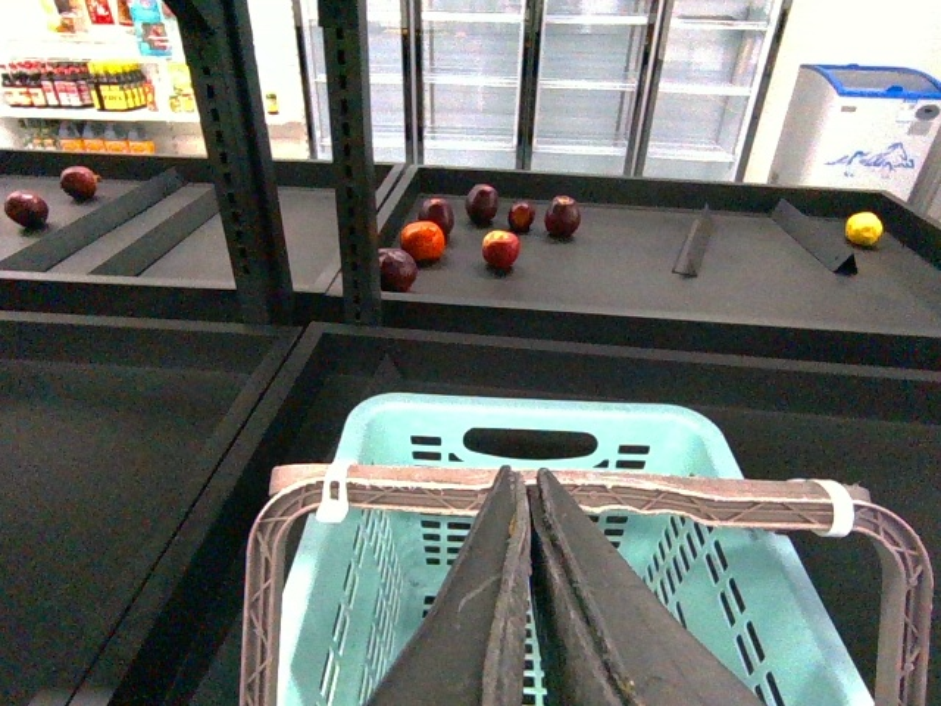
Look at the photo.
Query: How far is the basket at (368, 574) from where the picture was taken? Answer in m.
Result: 0.414m
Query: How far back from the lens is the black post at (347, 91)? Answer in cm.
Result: 64.3cm
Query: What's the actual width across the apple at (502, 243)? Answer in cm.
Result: 7.2cm
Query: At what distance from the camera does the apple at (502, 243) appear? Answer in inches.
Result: 44.9in
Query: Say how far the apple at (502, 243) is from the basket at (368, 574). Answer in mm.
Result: 829mm
